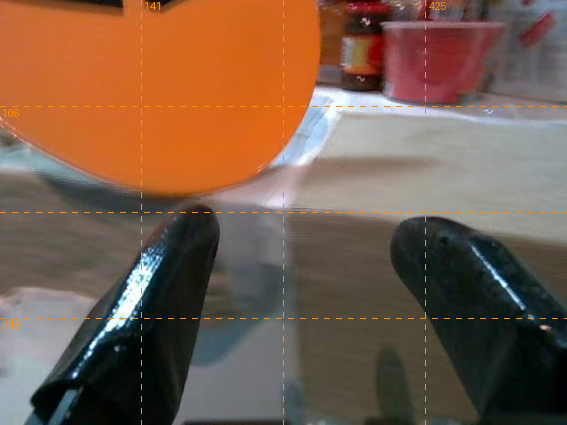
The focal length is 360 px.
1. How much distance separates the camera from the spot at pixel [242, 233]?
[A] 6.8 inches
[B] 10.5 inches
A
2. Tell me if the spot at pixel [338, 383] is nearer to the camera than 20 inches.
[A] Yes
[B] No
A
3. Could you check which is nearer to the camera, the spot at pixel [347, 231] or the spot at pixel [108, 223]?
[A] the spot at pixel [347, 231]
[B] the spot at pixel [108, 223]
A
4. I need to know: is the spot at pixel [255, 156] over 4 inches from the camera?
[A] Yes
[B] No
A
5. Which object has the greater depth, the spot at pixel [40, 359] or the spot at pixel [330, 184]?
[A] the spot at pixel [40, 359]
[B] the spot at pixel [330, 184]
A
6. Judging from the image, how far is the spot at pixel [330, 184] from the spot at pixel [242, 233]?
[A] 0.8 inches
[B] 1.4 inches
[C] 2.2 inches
C
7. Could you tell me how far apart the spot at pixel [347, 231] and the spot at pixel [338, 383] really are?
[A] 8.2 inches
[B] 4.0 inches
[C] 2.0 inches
B
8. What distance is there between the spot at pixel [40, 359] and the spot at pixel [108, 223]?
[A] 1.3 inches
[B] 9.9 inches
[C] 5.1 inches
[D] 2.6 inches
C
